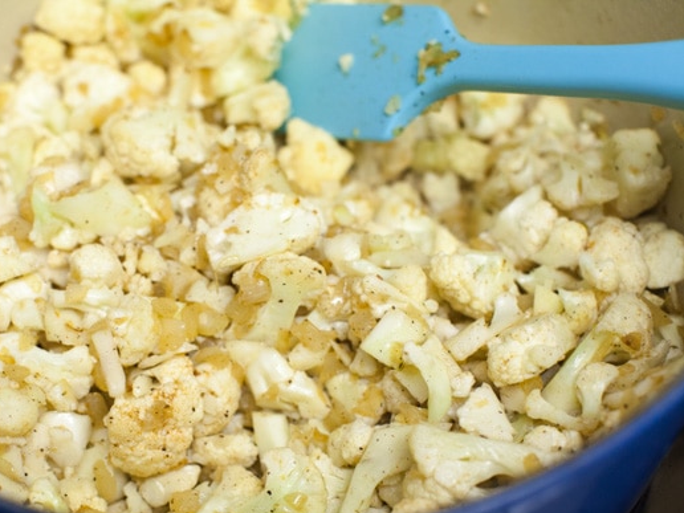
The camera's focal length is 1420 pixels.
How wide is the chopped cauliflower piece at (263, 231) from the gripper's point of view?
18 mm.

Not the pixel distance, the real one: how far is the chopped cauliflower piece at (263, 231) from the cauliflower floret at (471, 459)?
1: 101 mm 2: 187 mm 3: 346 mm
1

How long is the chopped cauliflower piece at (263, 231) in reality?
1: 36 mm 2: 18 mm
1

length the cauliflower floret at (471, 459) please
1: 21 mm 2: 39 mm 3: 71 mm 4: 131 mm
2

